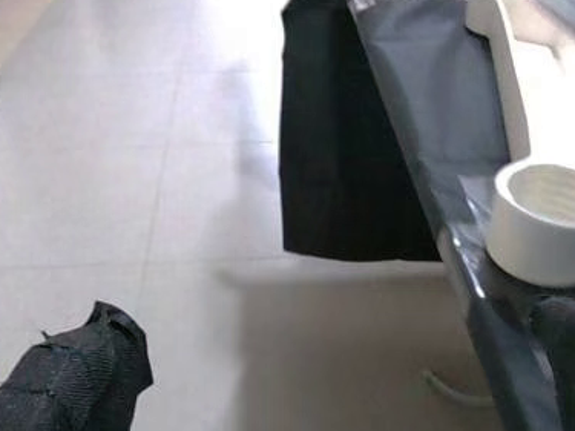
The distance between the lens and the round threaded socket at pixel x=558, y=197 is 30 cm.
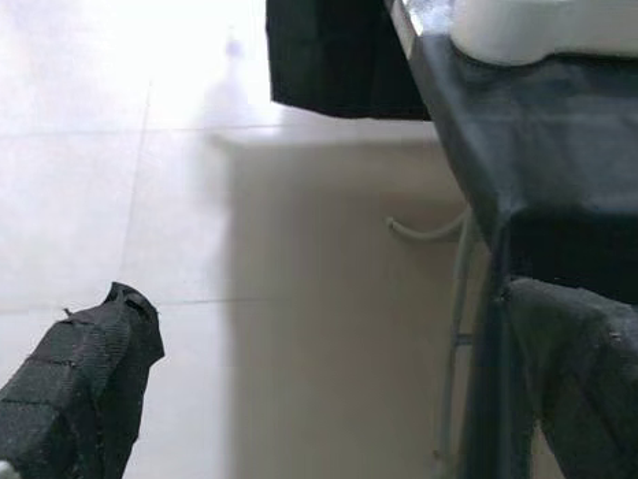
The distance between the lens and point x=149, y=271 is 102 cm.
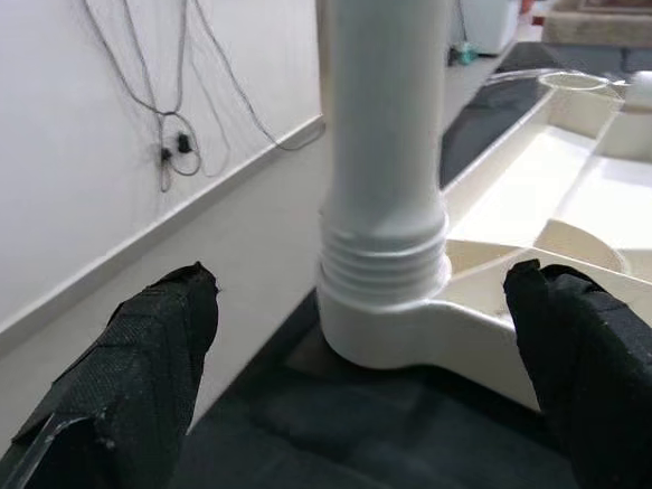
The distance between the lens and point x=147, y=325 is 7 cm.
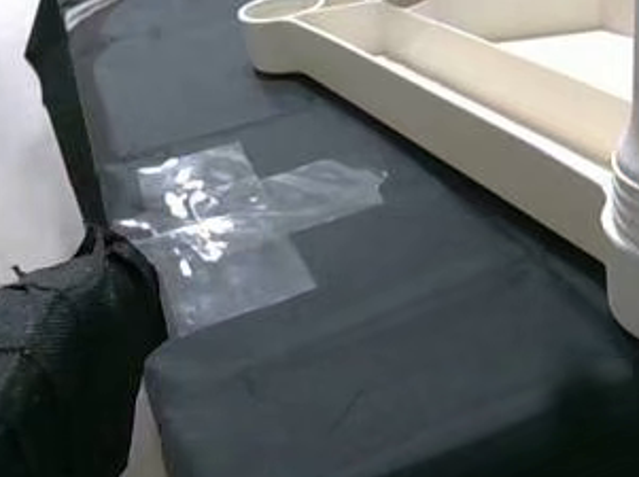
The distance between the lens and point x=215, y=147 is 47 cm.
